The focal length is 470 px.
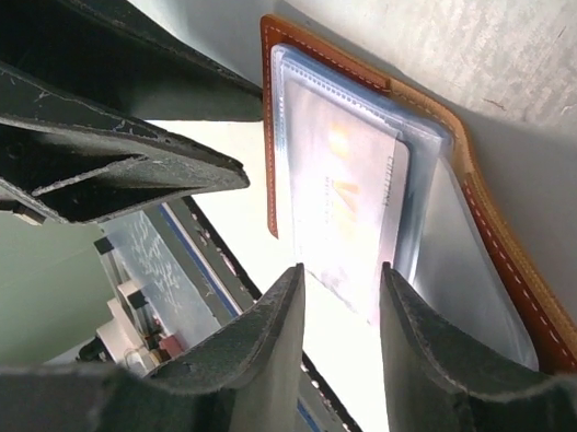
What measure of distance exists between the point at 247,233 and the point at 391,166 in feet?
0.540

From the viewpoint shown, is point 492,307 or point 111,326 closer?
point 492,307

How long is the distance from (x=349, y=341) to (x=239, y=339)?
15.4 cm

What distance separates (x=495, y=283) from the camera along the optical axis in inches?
4.53

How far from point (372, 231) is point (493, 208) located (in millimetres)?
45

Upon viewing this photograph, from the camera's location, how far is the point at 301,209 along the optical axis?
18.4 cm

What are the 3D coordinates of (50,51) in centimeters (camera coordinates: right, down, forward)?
(-8.9, -6.2, 19.1)

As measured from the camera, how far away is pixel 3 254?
5.102ft

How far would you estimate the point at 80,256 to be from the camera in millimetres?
1723

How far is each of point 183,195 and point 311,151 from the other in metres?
0.057

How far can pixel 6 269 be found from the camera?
5.236 ft

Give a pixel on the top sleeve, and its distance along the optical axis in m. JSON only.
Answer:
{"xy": [344, 200], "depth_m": 0.157}

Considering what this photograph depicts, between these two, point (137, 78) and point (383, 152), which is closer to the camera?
point (383, 152)

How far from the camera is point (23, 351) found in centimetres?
190.8

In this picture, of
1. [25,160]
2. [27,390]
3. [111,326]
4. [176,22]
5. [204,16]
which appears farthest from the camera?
[111,326]

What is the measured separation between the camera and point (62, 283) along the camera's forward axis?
5.798 feet

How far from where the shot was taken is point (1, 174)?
0.579ft

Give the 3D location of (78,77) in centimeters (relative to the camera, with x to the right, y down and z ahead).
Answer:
(-8.3, -5.6, 20.1)
